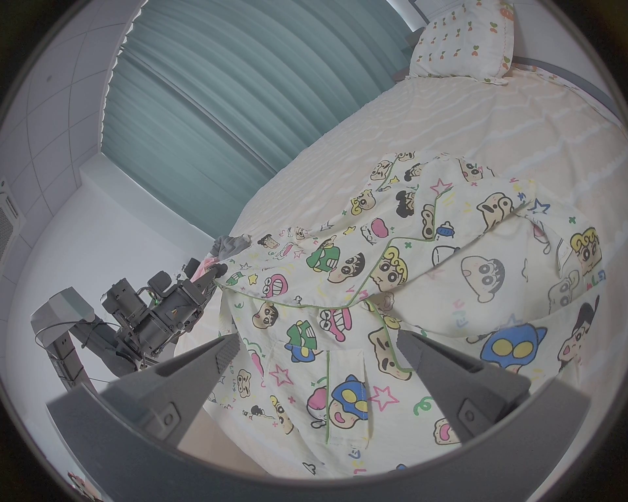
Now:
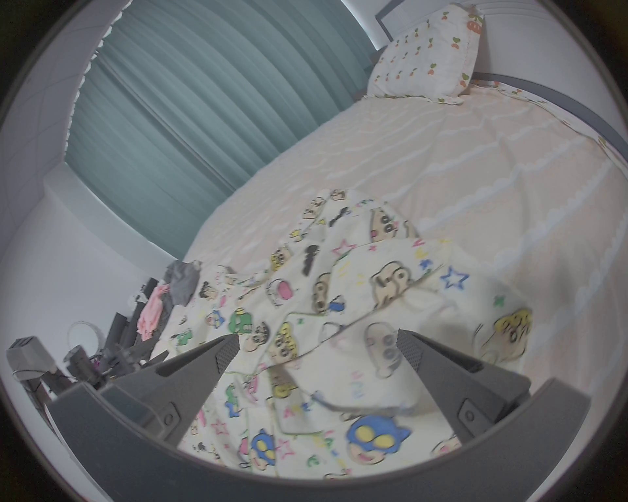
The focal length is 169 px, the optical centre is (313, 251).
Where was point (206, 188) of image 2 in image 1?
[248, 171]
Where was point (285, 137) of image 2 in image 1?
[327, 120]
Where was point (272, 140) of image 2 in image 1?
[314, 123]
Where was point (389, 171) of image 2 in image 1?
[454, 138]
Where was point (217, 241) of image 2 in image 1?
[267, 215]
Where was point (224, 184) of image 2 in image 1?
[266, 167]
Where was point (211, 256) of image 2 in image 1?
[261, 228]
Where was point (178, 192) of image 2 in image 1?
[219, 176]
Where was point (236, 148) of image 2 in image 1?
[277, 131]
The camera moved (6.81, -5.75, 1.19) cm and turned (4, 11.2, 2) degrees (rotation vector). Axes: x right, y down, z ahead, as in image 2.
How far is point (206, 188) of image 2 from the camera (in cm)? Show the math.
In image 1: (248, 171)
Lens distortion: too large to triangulate
Depth ≈ 146.1 cm
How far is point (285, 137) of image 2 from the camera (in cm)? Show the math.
In image 1: (327, 120)
Lens distortion: too large to triangulate
Depth ≈ 122.5 cm
